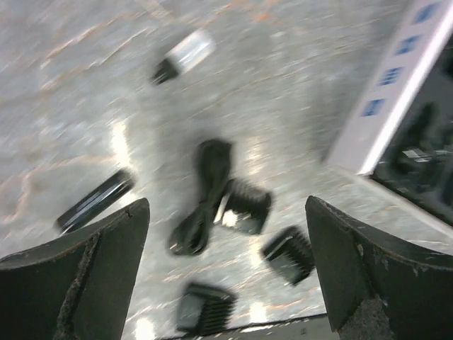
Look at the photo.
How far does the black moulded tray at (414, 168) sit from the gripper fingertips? 17.1 centimeters
